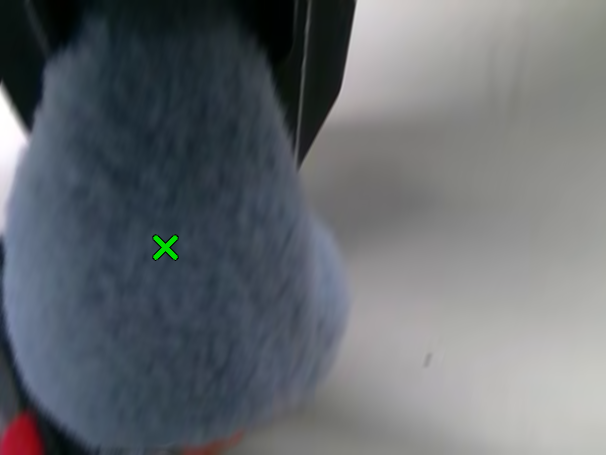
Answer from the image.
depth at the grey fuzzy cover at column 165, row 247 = 5.4cm
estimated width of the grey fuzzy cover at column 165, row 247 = 3.6cm
